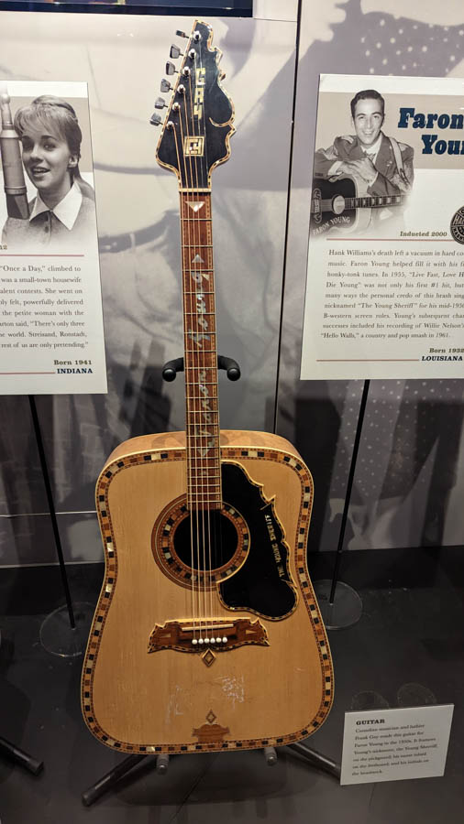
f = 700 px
Q: How far does the acoustic guitar at (203,522) lie from the point of view of this shot, in cm? A rough figure will do.
A: About 103 cm
Q: How far does the guitar string at (209,374) lie from the point of view of this shot, in cm? A rough figure will do.
A: About 101 cm
Q: How far does the guitar stand at (162,762) lie from the point of view of this shot, in cm? A rough figure will do.
A: About 106 cm
Q: What is the depth value of pixel (326,363), in cm? A rough figure will do.
A: About 119 cm
Q: which one closer to camera, the museum label card at (395,743) or pixel (328,367)?
A: The museum label card at (395,743)
